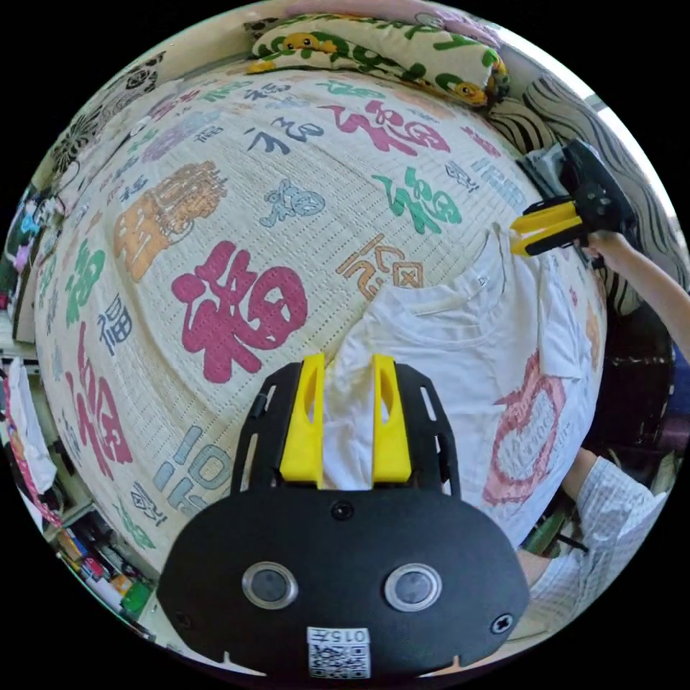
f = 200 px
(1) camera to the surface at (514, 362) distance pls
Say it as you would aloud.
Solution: twenty-three centimetres
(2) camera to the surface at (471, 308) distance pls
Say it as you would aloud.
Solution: twenty-one centimetres
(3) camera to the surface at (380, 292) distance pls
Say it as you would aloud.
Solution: eighteen centimetres
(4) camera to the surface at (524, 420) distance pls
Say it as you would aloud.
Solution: twenty-two centimetres
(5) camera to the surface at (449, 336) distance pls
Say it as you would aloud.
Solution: twenty-one centimetres
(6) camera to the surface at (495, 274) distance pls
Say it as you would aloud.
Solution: twenty-three centimetres
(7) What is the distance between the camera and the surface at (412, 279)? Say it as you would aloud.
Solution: nineteen centimetres
